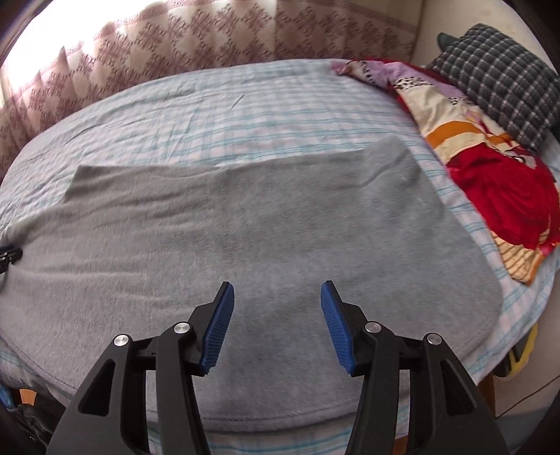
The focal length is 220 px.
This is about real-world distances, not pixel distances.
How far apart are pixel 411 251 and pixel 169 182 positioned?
9.89 inches

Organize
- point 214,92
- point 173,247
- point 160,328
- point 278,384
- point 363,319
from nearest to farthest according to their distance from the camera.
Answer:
point 363,319 → point 278,384 → point 160,328 → point 173,247 → point 214,92

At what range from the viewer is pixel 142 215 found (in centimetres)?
20.1

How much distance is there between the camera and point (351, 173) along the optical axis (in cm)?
22.1

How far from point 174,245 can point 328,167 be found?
7.00 inches

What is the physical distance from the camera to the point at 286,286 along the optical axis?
0.502ft

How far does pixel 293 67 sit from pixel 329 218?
1.651ft

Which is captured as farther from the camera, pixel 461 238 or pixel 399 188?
pixel 399 188

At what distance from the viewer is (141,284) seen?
0.510 ft

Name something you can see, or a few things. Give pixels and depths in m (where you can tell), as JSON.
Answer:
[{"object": "grey fleece pants", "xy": [245, 228], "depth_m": 0.188}, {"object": "patterned curtain", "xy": [210, 35]}, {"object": "dark checked pillow", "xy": [504, 81]}]

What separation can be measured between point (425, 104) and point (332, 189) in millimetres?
296

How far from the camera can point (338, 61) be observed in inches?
18.48

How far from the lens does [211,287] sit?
153 mm

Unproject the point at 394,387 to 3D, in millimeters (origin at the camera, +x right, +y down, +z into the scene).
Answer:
(35, 46, 44)

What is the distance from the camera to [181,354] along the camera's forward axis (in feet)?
0.198

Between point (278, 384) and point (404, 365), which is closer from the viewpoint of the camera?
point (404, 365)

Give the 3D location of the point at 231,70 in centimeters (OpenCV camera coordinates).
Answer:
(-12.9, -45.1, 47.2)

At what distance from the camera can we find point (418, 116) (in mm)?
283
